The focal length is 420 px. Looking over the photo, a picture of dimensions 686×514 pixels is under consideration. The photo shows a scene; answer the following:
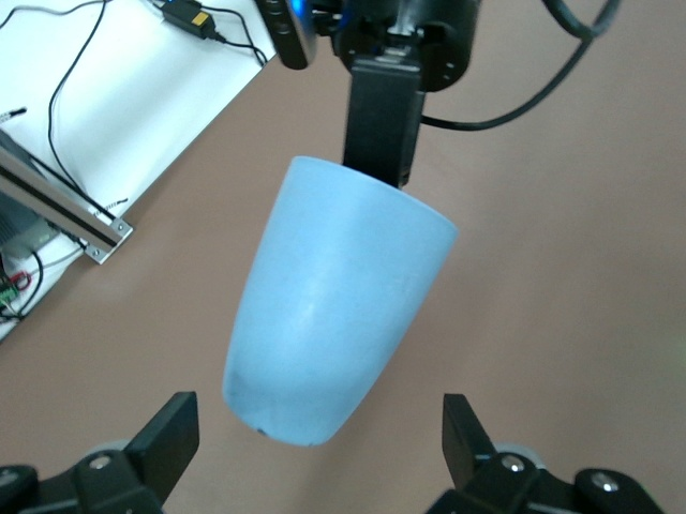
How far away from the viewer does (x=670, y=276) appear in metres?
0.68

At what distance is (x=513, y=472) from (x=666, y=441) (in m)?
0.70

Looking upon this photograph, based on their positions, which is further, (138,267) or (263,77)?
(263,77)

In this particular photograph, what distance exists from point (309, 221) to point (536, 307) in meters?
0.60

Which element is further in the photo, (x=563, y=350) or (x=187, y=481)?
(x=563, y=350)

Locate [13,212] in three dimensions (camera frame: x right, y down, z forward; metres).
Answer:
(-0.539, -0.079, 0.666)

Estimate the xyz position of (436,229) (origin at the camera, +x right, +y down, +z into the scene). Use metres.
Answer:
(0.037, -0.013, 0.169)

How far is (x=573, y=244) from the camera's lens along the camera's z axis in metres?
0.70

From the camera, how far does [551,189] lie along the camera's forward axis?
735 mm

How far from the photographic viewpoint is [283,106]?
791 millimetres

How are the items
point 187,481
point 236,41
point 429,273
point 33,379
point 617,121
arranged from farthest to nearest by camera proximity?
point 236,41, point 617,121, point 33,379, point 187,481, point 429,273

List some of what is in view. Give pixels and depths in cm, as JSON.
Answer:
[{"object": "cup", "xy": [337, 312], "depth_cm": 16.4}]

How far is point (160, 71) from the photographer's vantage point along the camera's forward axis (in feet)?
2.70

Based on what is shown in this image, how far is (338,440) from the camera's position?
2.000 ft

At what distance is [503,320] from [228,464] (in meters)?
0.47

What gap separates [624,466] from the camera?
0.60m

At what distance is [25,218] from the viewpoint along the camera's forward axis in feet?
2.20

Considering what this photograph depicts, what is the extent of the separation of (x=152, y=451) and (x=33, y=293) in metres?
0.73
